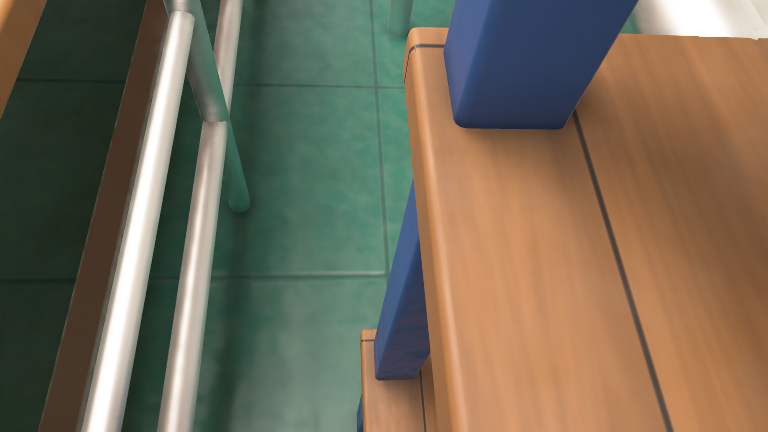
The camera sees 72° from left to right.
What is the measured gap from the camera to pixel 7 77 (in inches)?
20.27

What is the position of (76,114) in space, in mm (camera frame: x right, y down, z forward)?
(-820, -271, 1409)

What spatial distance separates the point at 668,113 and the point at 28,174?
146.9cm

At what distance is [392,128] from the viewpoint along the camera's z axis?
58.19 inches

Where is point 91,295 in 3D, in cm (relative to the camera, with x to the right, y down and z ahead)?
(-47.9, 13.0, 86.4)

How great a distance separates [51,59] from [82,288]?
3.127 feet

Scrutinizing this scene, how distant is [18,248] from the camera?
120.8 cm

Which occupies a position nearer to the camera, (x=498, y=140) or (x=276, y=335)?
(x=498, y=140)

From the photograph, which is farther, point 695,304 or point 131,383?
point 131,383

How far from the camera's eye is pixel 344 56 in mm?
1601

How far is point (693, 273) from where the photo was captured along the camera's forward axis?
199mm

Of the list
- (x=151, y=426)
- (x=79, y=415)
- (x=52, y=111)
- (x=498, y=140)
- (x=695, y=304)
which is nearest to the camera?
(x=695, y=304)

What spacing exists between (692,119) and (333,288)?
41.03 inches

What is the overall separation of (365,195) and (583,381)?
119.6cm

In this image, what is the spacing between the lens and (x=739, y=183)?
0.729ft

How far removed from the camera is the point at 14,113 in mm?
1393

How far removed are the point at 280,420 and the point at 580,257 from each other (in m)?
1.00

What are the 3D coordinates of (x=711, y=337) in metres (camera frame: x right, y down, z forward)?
(0.116, 0.043, 0.186)

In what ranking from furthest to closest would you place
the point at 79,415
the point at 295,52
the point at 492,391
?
the point at 295,52 > the point at 79,415 > the point at 492,391

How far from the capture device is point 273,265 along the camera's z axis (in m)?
1.24

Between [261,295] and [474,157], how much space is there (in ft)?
3.46

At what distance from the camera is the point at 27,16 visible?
1.803ft

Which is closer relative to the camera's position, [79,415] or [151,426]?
[79,415]
